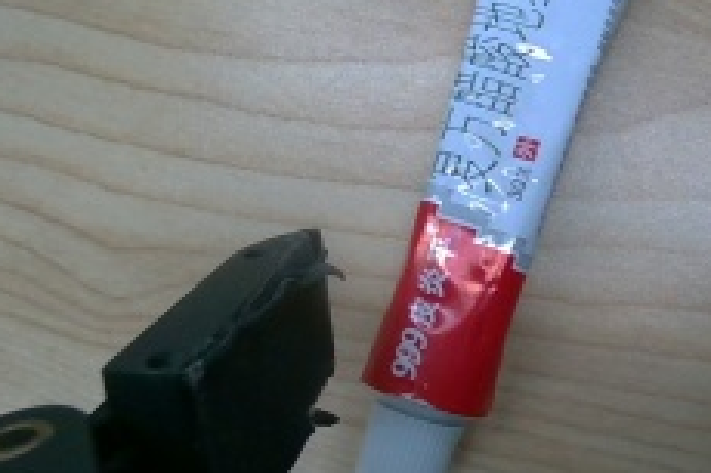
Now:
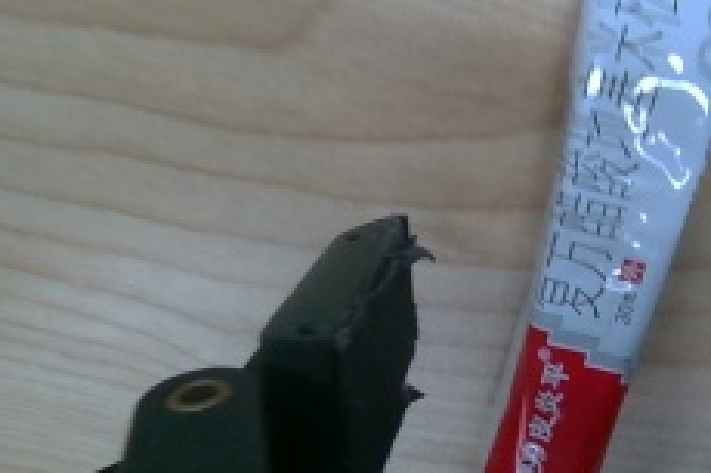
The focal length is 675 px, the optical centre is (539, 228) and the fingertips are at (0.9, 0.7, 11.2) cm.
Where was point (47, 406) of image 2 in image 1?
out of view
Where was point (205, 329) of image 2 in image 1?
[91, 245]
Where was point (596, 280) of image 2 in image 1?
[489, 154]
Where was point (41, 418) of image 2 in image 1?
out of view
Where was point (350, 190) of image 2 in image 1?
[268, 106]
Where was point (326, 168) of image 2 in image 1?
[246, 84]
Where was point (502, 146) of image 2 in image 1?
[416, 69]
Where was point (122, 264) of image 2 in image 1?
[24, 172]
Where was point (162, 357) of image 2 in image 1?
[38, 275]
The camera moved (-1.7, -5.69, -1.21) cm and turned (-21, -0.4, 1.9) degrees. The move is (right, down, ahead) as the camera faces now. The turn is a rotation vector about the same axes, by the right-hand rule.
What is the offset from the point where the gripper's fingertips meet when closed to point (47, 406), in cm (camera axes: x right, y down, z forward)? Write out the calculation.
In image 1: out of view, so can't triangulate
Depth ≈ 13.1 cm
Right of the camera ≈ -9.7 cm
Down from the camera ≈ 3.5 cm
From the fingertips = (right, down, depth) − fingertips = (-9.7, 3.5, 13.1) − (0.9, 0.7, 11.2) = (-10.6, 2.8, 1.9) cm
Between the fingers? no
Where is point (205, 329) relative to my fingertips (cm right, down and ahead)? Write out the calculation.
In image 1: (91, 245)
Lens distortion: small
With the camera's turn undone = (91, 245) rotated by (21, 0.4, -1.9) degrees = (69, 5)
Parallax in y = 5 − 329 = -324 px
Pixels from centre = 5 − 228 = -223 px
Depth = (focal length × move down − pixels from centre × move ahead) / parallax = (675 × (-5.69) − (-223) × (-1.21)) / (-324) = (-3840.75 − 269.83) / (-324) = -4110.58 / (-324) = 12.7 cm
Right of the camera = (x − centre x) × depth / focal length = (205 − 539) × 12.7 / 675 = -6.3 cm
Down from the camera = (y − centre y) × depth / focal length = (329 − 228) × 12.7 / 675 = 1.9 cm
From the fingertips = (right, down, depth) − fingertips = (-6.3, 1.9, 12.7) − (0.9, 0.7, 11.2) = (-7.2, 1.2, 1.5) cm
Between the fingers? no
